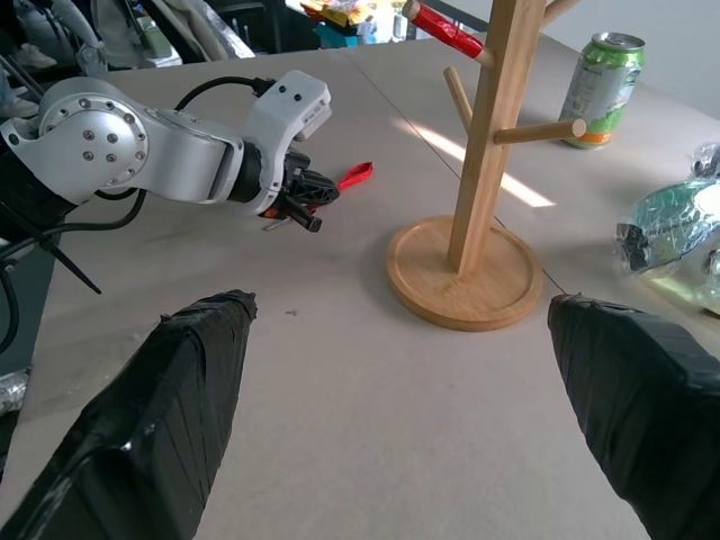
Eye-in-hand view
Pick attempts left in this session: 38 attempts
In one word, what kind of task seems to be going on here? Manipulation
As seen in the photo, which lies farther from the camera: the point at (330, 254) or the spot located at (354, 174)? Looks like the spot located at (354, 174).
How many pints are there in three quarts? There are six pints in three quarts.
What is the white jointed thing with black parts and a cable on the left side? It is a robot arm.
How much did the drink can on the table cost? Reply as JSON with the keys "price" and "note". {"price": null, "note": "The photo can't show what the can cost."}
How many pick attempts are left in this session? 38 attempts
